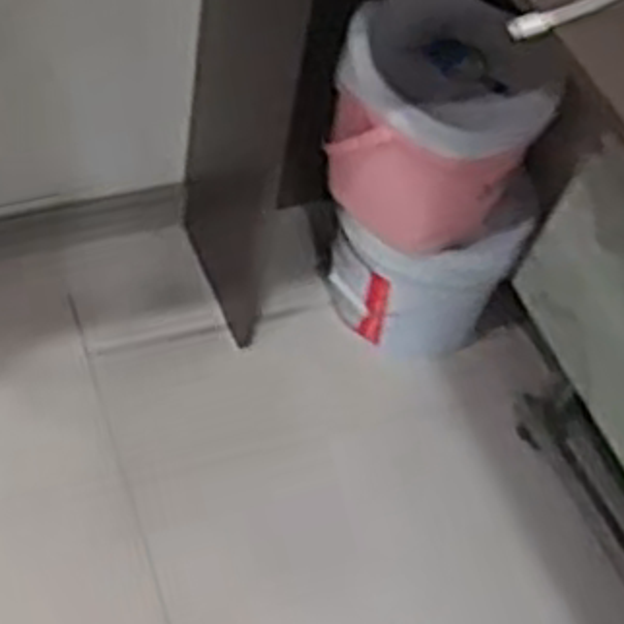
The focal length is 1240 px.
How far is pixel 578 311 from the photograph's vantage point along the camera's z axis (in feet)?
4.83

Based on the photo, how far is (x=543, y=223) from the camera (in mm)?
1557

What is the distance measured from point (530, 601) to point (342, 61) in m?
0.66

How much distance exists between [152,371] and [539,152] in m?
0.57

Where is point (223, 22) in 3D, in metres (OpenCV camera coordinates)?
(-0.104, -0.349, 1.469)

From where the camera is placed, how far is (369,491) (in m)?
1.57

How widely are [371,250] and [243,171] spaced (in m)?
0.19

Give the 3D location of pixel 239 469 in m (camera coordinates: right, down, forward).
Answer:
(-0.093, 0.193, 1.581)

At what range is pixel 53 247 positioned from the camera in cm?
172.8

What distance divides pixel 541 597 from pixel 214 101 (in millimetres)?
708

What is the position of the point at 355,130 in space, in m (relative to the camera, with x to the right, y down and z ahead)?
(0.050, -0.206, 1.415)

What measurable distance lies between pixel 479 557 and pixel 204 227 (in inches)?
21.71

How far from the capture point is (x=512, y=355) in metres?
1.67

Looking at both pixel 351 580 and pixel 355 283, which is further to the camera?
pixel 355 283

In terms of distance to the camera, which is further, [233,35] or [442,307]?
[442,307]

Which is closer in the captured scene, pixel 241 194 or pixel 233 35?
pixel 233 35

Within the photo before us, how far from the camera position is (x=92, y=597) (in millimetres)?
1473

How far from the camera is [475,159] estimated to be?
4.607 ft

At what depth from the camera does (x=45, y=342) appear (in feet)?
5.45

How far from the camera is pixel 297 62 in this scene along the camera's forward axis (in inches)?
53.15

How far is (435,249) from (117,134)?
444 mm
